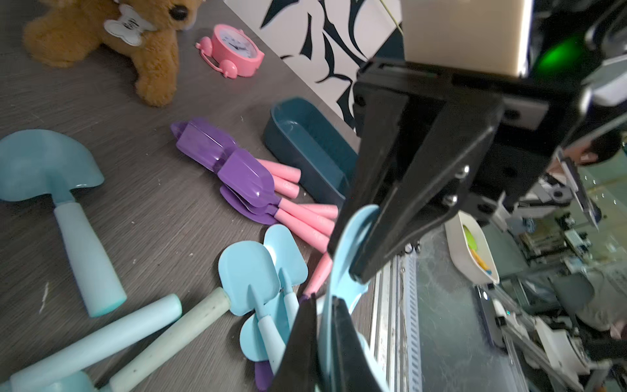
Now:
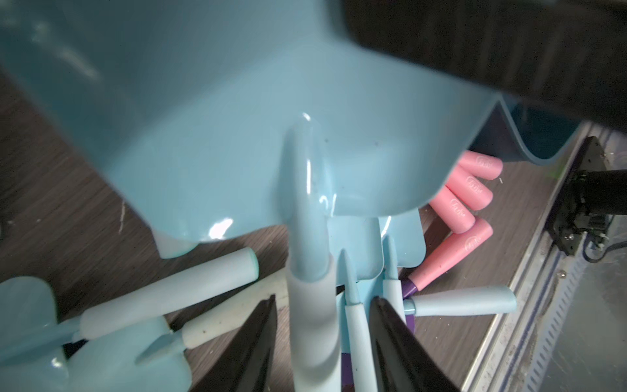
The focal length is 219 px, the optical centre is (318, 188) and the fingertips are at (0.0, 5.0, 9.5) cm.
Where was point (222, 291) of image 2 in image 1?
[153, 331]
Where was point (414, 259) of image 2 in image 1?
[301, 277]
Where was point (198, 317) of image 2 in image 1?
[126, 365]
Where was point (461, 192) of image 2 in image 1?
[318, 226]
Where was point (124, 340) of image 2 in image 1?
out of view
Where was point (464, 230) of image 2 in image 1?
[325, 249]
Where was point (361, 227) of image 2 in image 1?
[262, 266]
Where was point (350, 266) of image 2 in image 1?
[257, 296]
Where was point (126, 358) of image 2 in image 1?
out of view
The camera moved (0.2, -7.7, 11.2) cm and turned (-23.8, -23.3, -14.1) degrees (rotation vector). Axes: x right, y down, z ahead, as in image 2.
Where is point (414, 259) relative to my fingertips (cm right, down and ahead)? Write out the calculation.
Match in image 1: (301, 277)
Lens distortion: small
Corrected for the turn = (301, 277) rotated by (23.8, 23.3, 14.1) degrees = (381, 187)
Shift in y = 187 - 259 = -72 px
Pixels from centre = 187 - 188 = -1 px
Depth = (focal length * move down - pixels from centre * move ahead) / shift = (219 * (-7.7) - (-1) * 11.2) / (-72) = (-1686.3 - (-11.2)) / (-72) = -1675.1 / (-72) = 23.3 cm
Right of the camera ≈ 10.1 cm
Down from the camera ≈ 7.0 cm
From the fingertips = (right, down, depth) - fingertips = (10.1, 7.0, 23.3) - (0.0, 5.0, 9.5) = (10.1, 2.0, 13.8) cm
Is that point where the fingertips would close? no
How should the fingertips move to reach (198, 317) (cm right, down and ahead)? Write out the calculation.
Match in image 1: (126, 365)
Lens distortion: small
Corrected for the turn = (126, 365) rotated by (23.8, 23.3, 14.1) degrees = (248, 203)
Shift in y = 203 - 317 = -114 px
Pixels from centre = 203 - 188 = 15 px
Depth = (focal length * move down - pixels from centre * move ahead) / shift = (219 * (-7.7) - 15 * 11.2) / (-114) = (-1686.3 - 168) / (-114) = -1854.3 / (-114) = 16.3 cm
Right of the camera ≈ -9.0 cm
Down from the camera ≈ 9.0 cm
From the fingertips = (right, down, depth) - fingertips = (-9.0, 9.0, 16.3) - (0.0, 5.0, 9.5) = (-9.0, 4.0, 6.8) cm
Is that point where the fingertips would close? no
